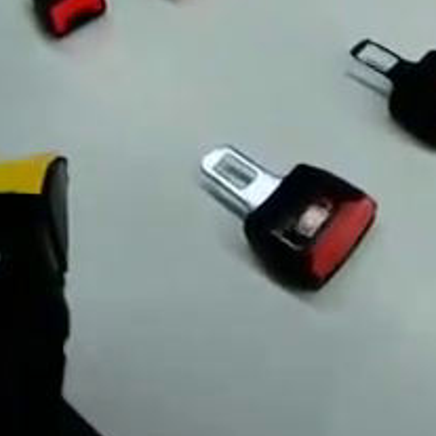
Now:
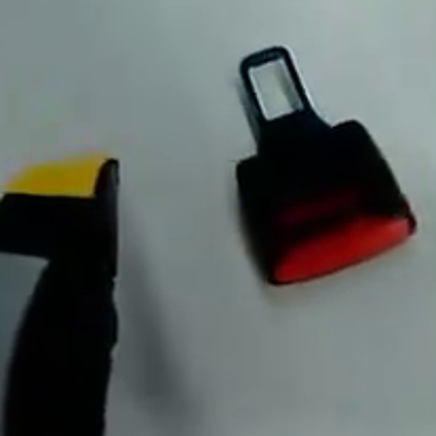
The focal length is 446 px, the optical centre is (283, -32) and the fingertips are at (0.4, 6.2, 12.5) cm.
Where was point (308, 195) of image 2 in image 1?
[299, 209]
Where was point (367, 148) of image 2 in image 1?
[321, 173]
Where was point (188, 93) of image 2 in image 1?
[166, 197]
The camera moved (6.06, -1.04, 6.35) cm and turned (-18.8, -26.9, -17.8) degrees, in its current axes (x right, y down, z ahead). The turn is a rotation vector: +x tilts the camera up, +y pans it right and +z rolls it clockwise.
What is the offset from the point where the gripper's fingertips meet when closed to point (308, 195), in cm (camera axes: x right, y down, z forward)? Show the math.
In image 1: (299, 209)
Lens distortion: too large to triangulate
Estimated depth: about 12.2 cm
Right of the camera: about 0.7 cm
Down from the camera: about 6.9 cm
Offset = (right, down, depth) - fingertips = (0.7, 6.9, 12.2) - (0.4, 6.2, 12.5) = (0.3, 0.7, -0.3) cm
If I closed now, would that point be between the fingertips? yes
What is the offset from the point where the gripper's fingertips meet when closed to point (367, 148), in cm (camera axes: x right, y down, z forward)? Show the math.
In image 1: (321, 173)
Lens distortion: too large to triangulate
Estimated depth: about 13.1 cm
Right of the camera: about 2.7 cm
Down from the camera: about 5.7 cm
Offset = (right, down, depth) - fingertips = (2.7, 5.7, 13.1) - (0.4, 6.2, 12.5) = (2.3, -0.5, 0.6) cm
If I closed now, would that point be between the fingertips? maybe
